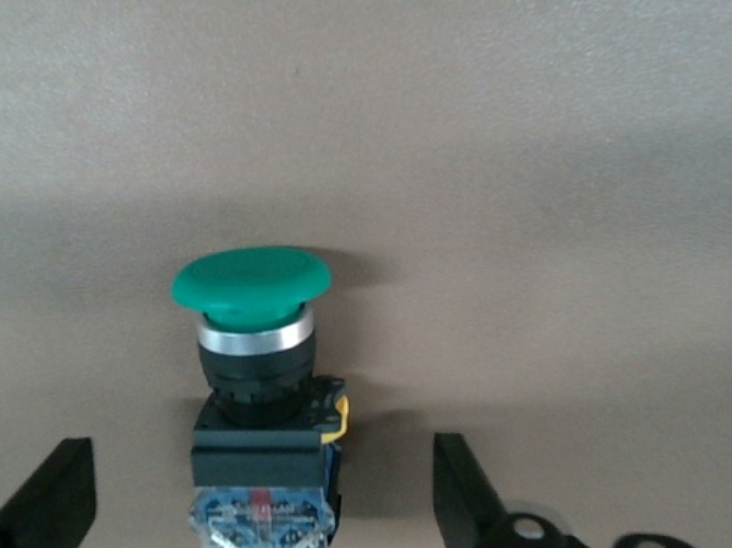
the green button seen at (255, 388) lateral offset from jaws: left: 0.001 m
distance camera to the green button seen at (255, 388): 0.141 m
